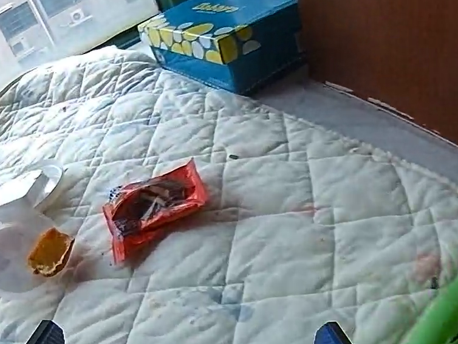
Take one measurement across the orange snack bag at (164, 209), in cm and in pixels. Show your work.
Physical span ~ 9.0 cm
Edges: (109, 231), (208, 192)
Span in pixels = sqrt((208 - 109)**2 + (231 - 192)**2) = 106 px
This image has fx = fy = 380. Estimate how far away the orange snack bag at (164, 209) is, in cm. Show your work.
Depth = focal length * physical span / span in pixels = 380 * 9.0 / 106 = 32.3 cm
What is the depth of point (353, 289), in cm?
23.0
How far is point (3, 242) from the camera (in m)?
0.330
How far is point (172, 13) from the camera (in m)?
0.510
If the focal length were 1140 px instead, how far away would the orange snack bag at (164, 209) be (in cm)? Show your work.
Depth = focal length * physical span / span in pixels = 1140 * 9.0 / 106 = 96.8 cm
